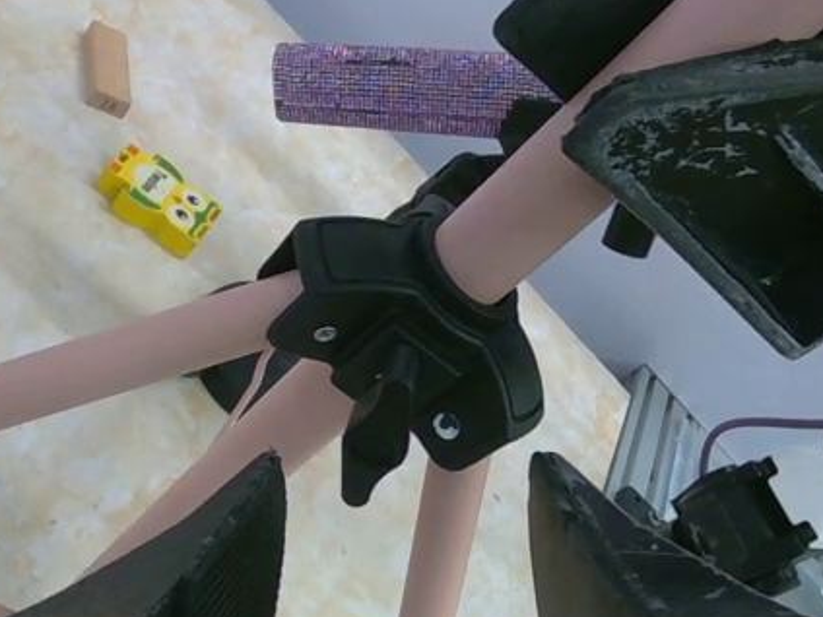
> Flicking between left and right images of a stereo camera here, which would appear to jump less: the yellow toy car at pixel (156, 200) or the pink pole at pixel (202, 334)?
the yellow toy car
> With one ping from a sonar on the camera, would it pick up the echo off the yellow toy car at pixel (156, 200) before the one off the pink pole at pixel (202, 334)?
no
